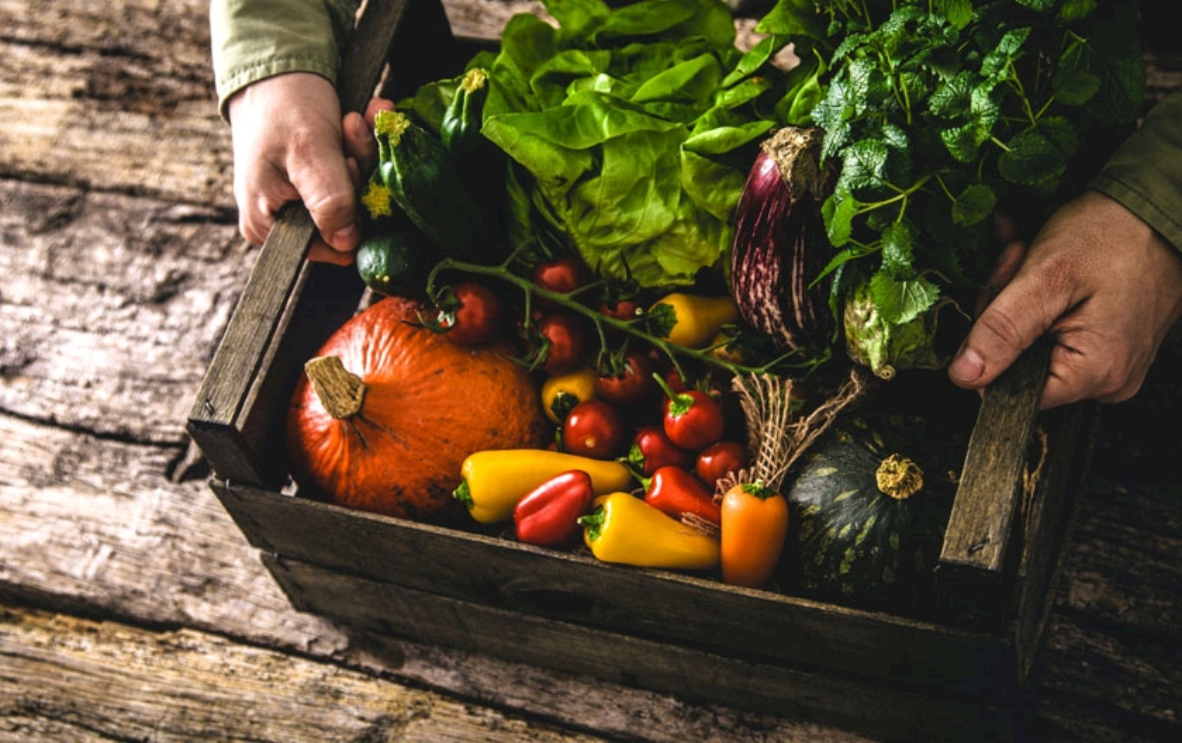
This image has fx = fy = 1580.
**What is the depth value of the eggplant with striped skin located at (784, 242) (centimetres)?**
Estimated at 100.0 centimeters.

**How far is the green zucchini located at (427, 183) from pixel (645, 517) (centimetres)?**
Best guess: 26.1 centimeters.

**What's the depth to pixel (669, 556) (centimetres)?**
100.6 centimeters from the camera.

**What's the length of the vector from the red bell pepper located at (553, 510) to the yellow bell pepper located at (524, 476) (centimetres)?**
It comes to 4.7 centimeters.

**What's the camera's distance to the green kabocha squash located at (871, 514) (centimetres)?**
97.2 centimeters or so.

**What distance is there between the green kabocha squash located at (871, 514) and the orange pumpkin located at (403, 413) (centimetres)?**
Approximately 32.4 centimeters.

